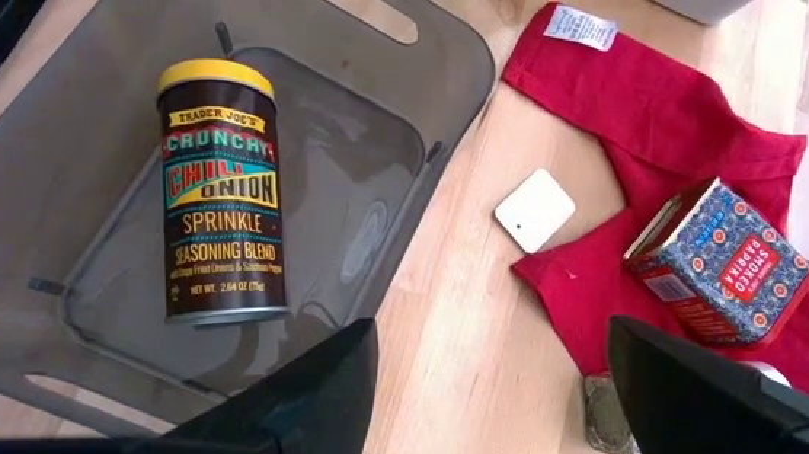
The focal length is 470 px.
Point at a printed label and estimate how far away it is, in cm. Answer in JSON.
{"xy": [218, 189], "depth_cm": 19.0}
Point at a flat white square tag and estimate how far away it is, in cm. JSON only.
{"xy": [534, 208], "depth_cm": 29.0}
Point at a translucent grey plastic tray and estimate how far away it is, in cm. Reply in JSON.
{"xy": [415, 88], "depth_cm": 28.7}
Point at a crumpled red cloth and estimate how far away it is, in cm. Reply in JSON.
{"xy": [678, 131], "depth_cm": 30.9}
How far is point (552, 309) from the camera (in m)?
0.273
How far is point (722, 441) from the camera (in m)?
0.067
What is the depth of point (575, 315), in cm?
27.7
